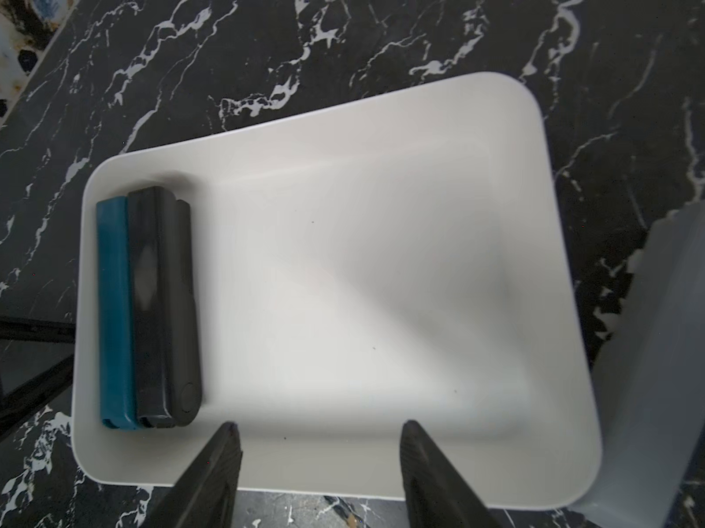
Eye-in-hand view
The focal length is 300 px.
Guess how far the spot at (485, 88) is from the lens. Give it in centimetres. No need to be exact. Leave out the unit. 16
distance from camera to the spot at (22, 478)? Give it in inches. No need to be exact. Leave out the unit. 8
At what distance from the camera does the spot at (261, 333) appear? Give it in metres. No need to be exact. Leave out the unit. 0.19
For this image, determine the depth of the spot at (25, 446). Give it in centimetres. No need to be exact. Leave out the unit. 21
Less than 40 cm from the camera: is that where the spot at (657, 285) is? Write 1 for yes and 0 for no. 1
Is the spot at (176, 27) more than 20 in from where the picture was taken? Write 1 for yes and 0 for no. 0
